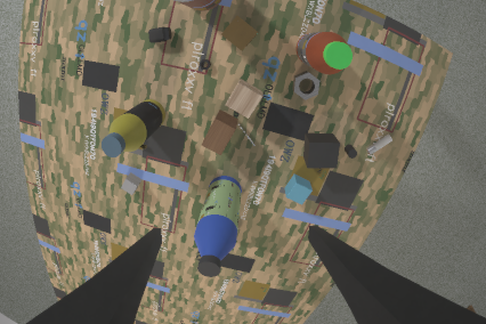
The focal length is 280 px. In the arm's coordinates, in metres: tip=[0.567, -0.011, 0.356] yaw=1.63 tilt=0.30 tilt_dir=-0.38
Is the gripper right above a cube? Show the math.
Cube: at (244, 98)
Spot straight below the gripper: (249, 110)
Gap right in the image ≈ -0.007 m
Gap up in the image ≈ 0.017 m
Image right, in the arm's axes = (cos(yaw), sin(yaw)) = (cos(1.63), sin(1.63)) = (-0.059, 0.998)
Image up, in the arm's axes = (-sin(yaw), cos(yaw)) = (-0.998, -0.059)
Move = gap right × image right + gap up × image up = -0.007 × (-0.059, 0.998) + 0.017 × (-0.998, -0.059) = (-0.017, -0.008) m
New position = tip + move = (0.567, -0.011) + (-0.017, -0.008) = (0.550, -0.019) m
Distance to move = √((-0.017)² + (-0.008)²) = 0.019 m
Lined up (within 0.02 m)? 0.019 < 0.02, so yes
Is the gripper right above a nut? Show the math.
Nut: at (308, 92)
Spot straight below the gripper: (249, 110)
Gap right in the image ≈ 0.092 m
Gap up in the image ≈ 0.028 m
Image right, in the arm's axes = (cos(yaw), sin(yaw)) = (cos(1.63), sin(1.63)) = (-0.059, 0.998)
Image up, in the arm's axes = (-sin(yaw), cos(yaw)) = (-0.998, -0.059)
Move = gap right × image right + gap up × image up = 0.092 × (-0.059, 0.998) + 0.028 × (-0.998, -0.059) = (-0.033, 0.090) m
New position = tip + move = (0.567, -0.011) + (-0.033, 0.090) = (0.534, 0.079) m
Distance to move = √((-0.033)² + 0.090²) = 0.096 m
Lined up (within 0.02 m)? 0.096 ≥ 0.02, so no
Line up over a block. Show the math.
Block: at (220, 132)
Spot straight below the gripper: (249, 110)
Gap right in the image ≈ -0.041 m
Gap up in the image ≈ -0.034 m
Image right, in the arm's axes = (cos(yaw), sin(yaw)) = (cos(1.63), sin(1.63)) = (-0.059, 0.998)
Image up, in the arm's axes = (-sin(yaw), cos(yaw)) = (-0.998, -0.059)
Move = gap right × image right + gap up × image up = -0.041 × (-0.059, 0.998) + (-0.034) × (-0.998, -0.059) = (0.036, -0.039) m
New position = tip + move = (0.567, -0.011) + (0.036, -0.039) = (0.603, -0.050) m
Distance to move = √(0.036² + (-0.039)²) = 0.053 m
Already lined up (within 0.02 m)? 0.053 ≥ 0.02, so no
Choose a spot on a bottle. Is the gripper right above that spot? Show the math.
Bottle: at (317, 51)
Spot straight below the gripper: (249, 110)
Gap right in the image ≈ 0.077 m
Gap up in the image ≈ 0.097 m
Image right, in the arm's axes = (cos(yaw), sin(yaw)) = (cos(1.63), sin(1.63)) = (-0.059, 0.998)
Image up, in the arm's axes = (-sin(yaw), cos(yaw)) = (-0.998, -0.059)
Move = gap right × image right + gap up × image up = 0.077 × (-0.059, 0.998) + 0.097 × (-0.998, -0.059) = (-0.101, 0.071) m
New position = tip + move = (0.567, -0.011) + (-0.101, 0.071) = (0.466, 0.060) m
Distance to move = √((-0.101)² + 0.071²) = 0.123 m
Lined up (within 0.02 m)? 0.123 ≥ 0.02, so no
